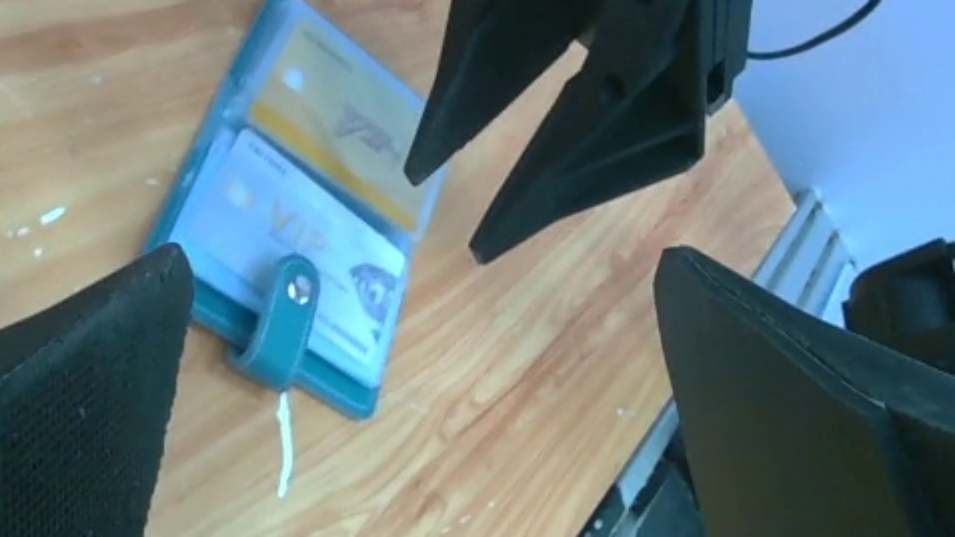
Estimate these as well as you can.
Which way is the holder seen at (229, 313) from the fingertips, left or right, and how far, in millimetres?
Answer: left by 67 mm
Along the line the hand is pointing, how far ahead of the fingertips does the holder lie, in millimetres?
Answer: 60 mm
